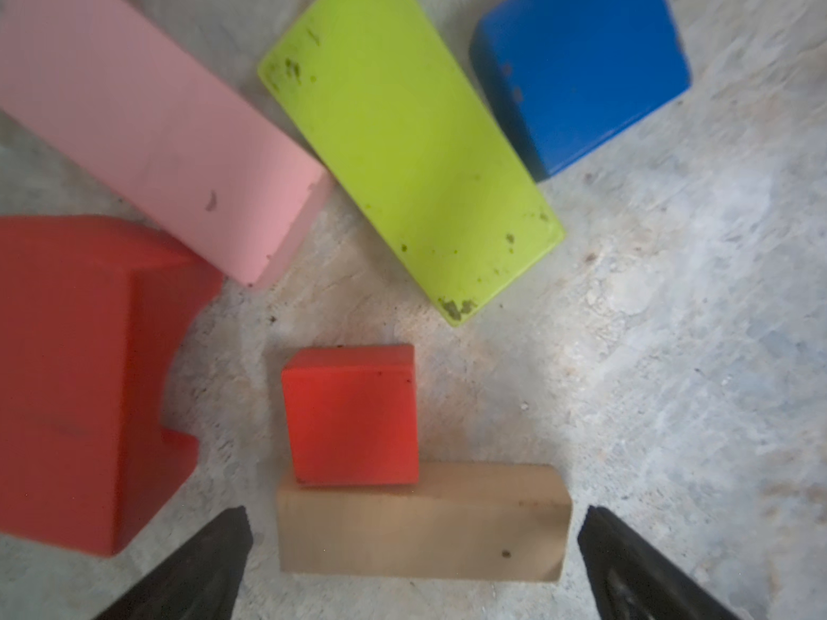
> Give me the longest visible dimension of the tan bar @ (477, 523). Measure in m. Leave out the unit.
0.074
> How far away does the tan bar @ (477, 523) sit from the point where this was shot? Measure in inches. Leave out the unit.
3.6
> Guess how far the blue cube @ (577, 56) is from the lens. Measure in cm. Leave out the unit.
6.7
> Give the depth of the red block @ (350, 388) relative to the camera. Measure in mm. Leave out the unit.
81
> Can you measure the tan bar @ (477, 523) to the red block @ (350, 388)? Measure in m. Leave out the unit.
0.047
